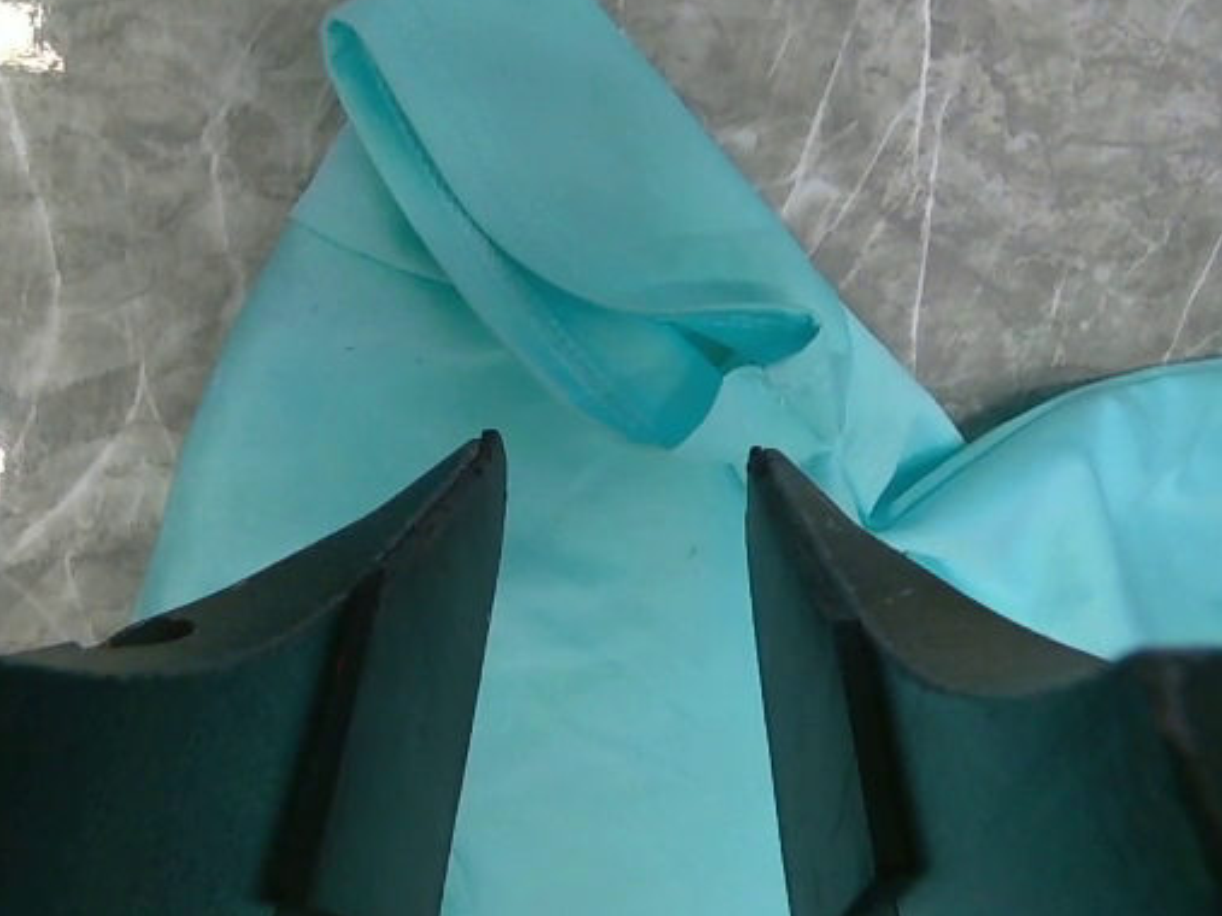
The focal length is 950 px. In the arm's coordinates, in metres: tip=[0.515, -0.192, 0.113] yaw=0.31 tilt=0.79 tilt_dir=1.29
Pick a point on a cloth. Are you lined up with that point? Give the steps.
Cloth: at (524, 251)
Where the gripper would land if it went straight down: (452, 343)
Gap right in the picture ≈ 0.015 m
Gap up in the picture ≈ 0.023 m
Picture right, in the arm's axes = (cos(yaw), sin(yaw)) = (cos(0.31), sin(0.31)) = (0.952, 0.305)
Picture up, in the arm's axes = (-sin(yaw), cos(yaw)) = (-0.305, 0.952)
Move = gap right * picture right + gap up * picture up = 0.015 * (0.952, 0.305) + 0.023 * (-0.305, 0.952) = (0.007, 0.026) m
New position = tip + move = (0.515, -0.192) + (0.007, 0.026) = (0.522, -0.166) m
Length of the move = sqrt(0.007^2 + 0.026^2) = 0.027 m
Lined up (within 0.02 m)? 0.027 >= 0.02, so no
